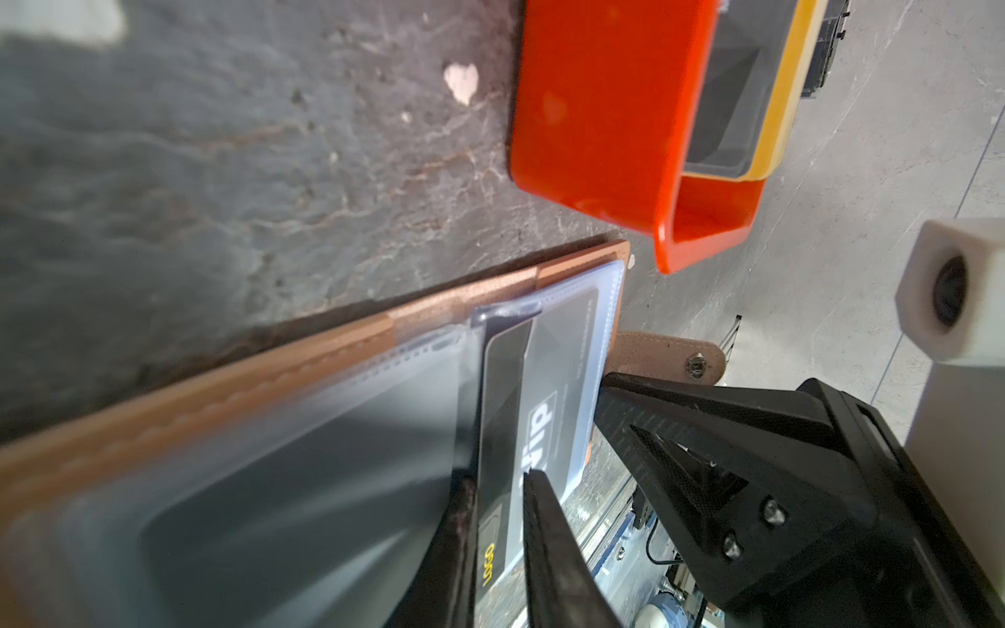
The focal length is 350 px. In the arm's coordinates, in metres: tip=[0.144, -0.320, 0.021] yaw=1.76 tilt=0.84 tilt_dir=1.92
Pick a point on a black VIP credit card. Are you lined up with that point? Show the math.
Black VIP credit card: pixel (535, 356)
Spot straight below the gripper: (488, 492)
Gap right in the image ≈ 0.020 m
Gap up in the image ≈ 0.032 m
Image right, in the arm's axes = (cos(yaw), sin(yaw)) = (cos(1.76), sin(1.76)) = (-0.188, 0.982)
Image up, in the arm's axes = (-sin(yaw), cos(yaw)) = (-0.982, -0.188)
Move = gap right · image right + gap up · image up = 0.020 · (-0.188, 0.982) + 0.032 · (-0.982, -0.188) = (-0.035, 0.014) m
Goal = tip + move = (0.144, -0.320) + (-0.035, 0.014) = (0.109, -0.306) m
Length of the move = √((-0.035)² + 0.014²) = 0.038 m
Lined up (within 0.02 m)? 0.038 ≥ 0.02, so no
